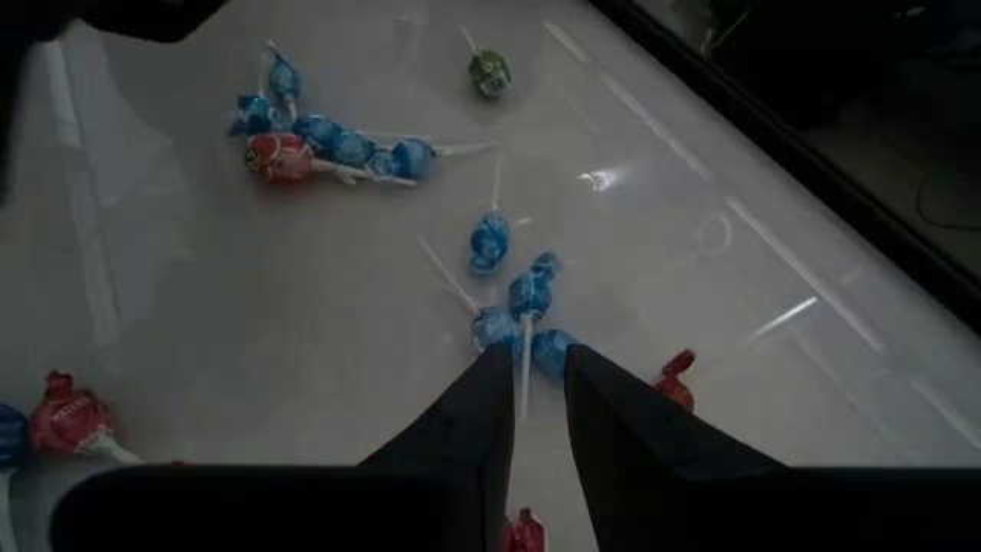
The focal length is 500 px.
- Would the camera flash's light be weaker by the time it reached the small red sweet at (682, 361) than at the green sweet at (488, 69)?
A) yes B) no
- B
- A gripper starting at the camera moves straight at a fixed speed. Which of the green sweet at (488, 69) or the red packet at (69, 416) takes less time to reach?
A) the green sweet B) the red packet
- B
- If this image were shown on a transparent display and viewed from its front, is the red packet at (69, 416) to the left or right of the small red sweet at (682, 361)?
A) left B) right
- A
- If a sheet slid horizontally across the camera's lens and covered the red packet at (69, 416) before the green sweet at (488, 69), which side did it come in from, left or right?
A) left B) right
- A
- Sweeping across the image from its left edge, which of the small red sweet at (682, 361) or the green sweet at (488, 69) would the gripper draw level with first?
A) the green sweet B) the small red sweet
- A
